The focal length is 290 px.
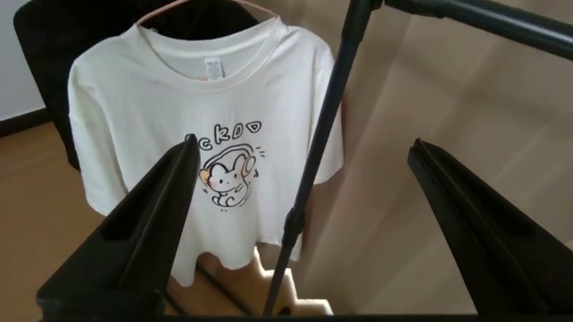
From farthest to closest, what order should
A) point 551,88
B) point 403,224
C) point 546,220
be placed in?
1. point 403,224
2. point 546,220
3. point 551,88

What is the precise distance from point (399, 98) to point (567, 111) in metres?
0.23

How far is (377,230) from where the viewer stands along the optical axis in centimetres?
78.8

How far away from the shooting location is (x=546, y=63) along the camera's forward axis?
38.1cm

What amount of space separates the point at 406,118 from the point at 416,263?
450 mm

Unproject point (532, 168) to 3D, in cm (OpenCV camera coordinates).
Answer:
(41.4, 0.7, 47.5)

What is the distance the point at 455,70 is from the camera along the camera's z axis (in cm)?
44.7

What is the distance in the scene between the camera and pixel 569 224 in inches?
19.64

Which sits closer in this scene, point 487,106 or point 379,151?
point 487,106

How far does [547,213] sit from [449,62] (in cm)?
33.2

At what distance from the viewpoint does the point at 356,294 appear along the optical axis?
1.04 m

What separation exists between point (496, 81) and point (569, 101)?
92 millimetres

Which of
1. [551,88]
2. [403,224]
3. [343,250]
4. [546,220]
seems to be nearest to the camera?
[551,88]

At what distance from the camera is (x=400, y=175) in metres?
0.63

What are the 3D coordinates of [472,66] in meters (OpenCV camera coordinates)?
(0.285, -0.149, 0.432)

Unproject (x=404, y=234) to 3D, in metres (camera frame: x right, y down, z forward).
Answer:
(0.309, 0.184, 0.745)

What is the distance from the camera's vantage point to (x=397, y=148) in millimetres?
597

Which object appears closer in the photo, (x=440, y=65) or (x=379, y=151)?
(x=440, y=65)

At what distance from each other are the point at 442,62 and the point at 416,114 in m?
0.10

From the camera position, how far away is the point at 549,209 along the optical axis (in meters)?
0.50

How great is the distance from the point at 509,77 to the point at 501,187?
0.21m

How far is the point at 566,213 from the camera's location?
19.34 inches

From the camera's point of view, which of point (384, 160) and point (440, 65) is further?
point (384, 160)
